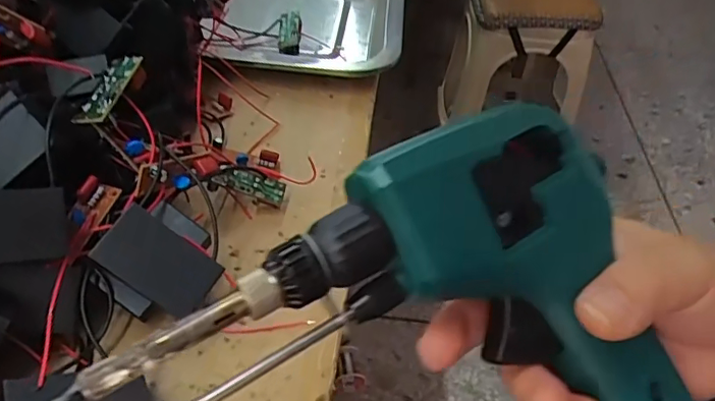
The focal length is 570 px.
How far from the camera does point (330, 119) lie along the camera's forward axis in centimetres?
40.0

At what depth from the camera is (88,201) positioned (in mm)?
259

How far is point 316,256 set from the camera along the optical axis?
16.2 cm

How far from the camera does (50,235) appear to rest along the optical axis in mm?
226

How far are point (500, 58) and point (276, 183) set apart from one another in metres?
1.174

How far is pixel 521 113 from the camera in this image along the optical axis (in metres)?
0.196

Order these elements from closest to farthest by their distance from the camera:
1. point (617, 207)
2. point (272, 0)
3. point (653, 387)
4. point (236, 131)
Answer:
point (653, 387)
point (236, 131)
point (272, 0)
point (617, 207)

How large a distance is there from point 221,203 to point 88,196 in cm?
8.0

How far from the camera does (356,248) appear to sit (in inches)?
6.48

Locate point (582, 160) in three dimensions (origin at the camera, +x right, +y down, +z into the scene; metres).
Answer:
(0.081, -0.015, 0.207)

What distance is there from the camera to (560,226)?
196 millimetres

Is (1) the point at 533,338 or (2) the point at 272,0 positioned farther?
(2) the point at 272,0

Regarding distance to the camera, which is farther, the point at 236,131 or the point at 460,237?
the point at 236,131

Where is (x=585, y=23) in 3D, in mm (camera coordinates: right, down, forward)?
(505, -392, 1269)

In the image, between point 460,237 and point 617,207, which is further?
point 617,207

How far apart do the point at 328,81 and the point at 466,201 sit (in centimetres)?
25.3

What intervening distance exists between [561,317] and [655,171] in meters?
1.728

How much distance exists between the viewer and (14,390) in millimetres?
203

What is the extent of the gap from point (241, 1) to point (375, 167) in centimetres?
44.8

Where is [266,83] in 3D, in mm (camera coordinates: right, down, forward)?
(-65, -84, 411)

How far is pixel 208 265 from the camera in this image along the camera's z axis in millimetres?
248

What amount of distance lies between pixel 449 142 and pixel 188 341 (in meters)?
0.097

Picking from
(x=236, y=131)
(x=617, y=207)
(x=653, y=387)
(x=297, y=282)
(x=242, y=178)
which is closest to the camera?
(x=297, y=282)
